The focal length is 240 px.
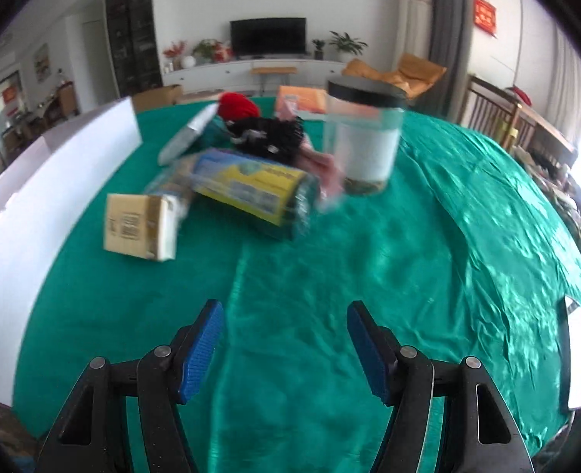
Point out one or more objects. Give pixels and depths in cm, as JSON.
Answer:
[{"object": "green cloth", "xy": [420, 257], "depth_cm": 17.5}, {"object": "jar", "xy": [365, 136], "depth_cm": 18.8}]

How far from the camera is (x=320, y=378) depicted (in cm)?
11.6

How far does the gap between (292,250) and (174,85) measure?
3.03 metres

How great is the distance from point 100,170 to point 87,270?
0.653ft

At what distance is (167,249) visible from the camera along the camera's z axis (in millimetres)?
160

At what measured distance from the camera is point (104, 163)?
0.891 ft

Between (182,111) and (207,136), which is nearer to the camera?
(207,136)

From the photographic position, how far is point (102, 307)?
135 mm

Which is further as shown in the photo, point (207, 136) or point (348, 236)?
point (207, 136)

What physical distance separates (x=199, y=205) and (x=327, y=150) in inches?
5.31

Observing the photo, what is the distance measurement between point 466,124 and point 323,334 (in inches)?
100.97

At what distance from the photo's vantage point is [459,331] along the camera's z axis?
129 millimetres

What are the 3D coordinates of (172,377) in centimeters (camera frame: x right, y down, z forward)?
(-3.8, 4.6, 6.1)

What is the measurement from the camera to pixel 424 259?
0.569ft

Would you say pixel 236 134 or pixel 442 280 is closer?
pixel 442 280

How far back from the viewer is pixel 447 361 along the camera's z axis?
11.6 cm

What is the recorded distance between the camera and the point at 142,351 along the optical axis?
118 millimetres

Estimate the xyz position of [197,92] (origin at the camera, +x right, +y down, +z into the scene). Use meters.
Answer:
(-1.111, -1.750, 2.332)
